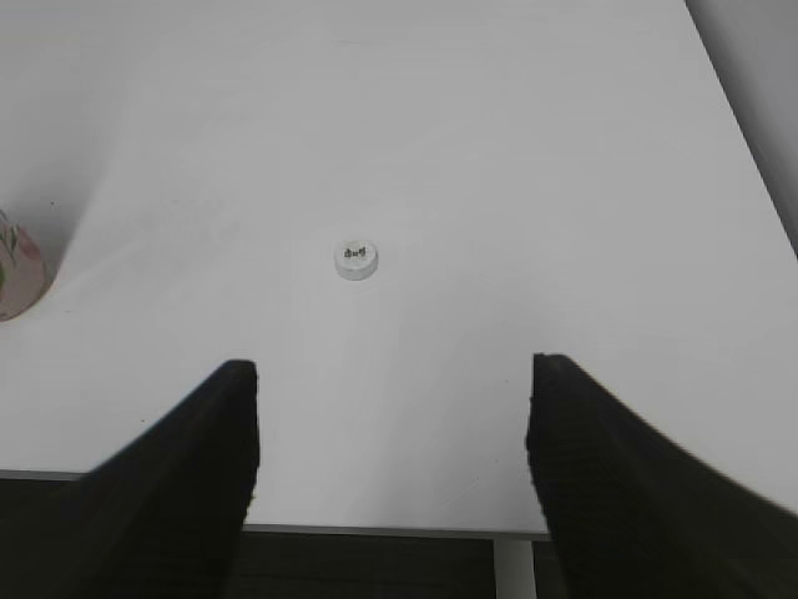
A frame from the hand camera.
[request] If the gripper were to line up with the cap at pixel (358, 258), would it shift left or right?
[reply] left
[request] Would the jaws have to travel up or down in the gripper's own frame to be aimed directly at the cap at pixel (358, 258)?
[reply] down
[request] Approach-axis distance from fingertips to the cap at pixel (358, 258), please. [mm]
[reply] 287
